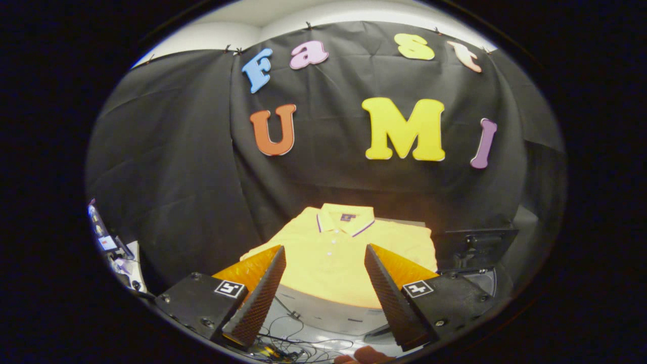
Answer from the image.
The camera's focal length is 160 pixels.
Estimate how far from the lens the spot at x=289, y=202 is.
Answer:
Maybe 0.974 meters.
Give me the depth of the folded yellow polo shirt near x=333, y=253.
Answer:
Estimated at 0.312 meters.
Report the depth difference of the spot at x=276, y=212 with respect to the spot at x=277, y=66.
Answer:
I'd say 0.420 meters.
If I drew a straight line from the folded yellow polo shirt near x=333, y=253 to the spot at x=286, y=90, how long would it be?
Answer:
Straight line: 0.839 meters.
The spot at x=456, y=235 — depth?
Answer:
About 0.700 meters.
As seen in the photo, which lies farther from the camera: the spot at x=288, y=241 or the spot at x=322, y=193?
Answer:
Probably the spot at x=322, y=193.
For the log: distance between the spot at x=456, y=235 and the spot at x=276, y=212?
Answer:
Best guess: 1.186 meters.
